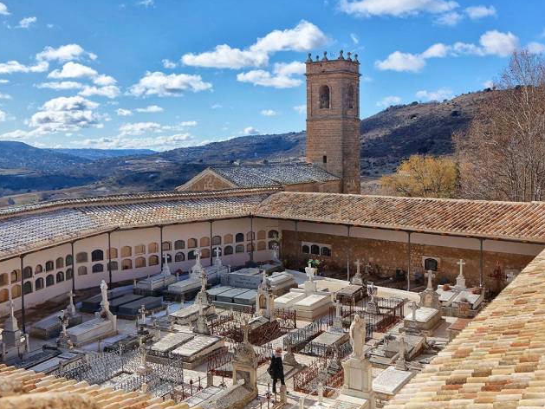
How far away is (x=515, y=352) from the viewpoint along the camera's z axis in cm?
748

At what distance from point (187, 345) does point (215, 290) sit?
6148 millimetres

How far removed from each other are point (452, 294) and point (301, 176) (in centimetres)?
1976

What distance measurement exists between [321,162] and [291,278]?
19878mm

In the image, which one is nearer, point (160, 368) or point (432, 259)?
point (160, 368)

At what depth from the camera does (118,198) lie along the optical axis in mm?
26178

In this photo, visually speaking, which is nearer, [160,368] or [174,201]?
[160,368]

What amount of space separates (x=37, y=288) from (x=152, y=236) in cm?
572

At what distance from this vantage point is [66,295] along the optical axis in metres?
22.5

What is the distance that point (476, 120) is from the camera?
39306mm

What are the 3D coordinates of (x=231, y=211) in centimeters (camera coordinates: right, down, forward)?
(-195, 35, 2688)

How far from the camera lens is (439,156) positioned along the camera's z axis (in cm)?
6240

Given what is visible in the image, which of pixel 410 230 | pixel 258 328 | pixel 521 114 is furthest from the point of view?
pixel 521 114

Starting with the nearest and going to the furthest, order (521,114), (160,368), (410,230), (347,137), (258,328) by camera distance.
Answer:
(160,368)
(258,328)
(410,230)
(521,114)
(347,137)

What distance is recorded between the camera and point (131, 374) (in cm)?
1439

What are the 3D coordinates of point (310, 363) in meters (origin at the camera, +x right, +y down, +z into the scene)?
(1.05, 4.37, 15.46)

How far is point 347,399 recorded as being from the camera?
11.7 metres

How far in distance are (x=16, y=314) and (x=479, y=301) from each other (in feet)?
53.7

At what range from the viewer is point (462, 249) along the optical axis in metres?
22.8

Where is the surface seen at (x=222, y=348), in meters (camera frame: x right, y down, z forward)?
(-1.48, 4.24, 16.53)

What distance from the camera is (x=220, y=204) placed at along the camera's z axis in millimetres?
27747

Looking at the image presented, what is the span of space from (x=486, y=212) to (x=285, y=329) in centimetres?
963

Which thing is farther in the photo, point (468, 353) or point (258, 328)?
point (258, 328)
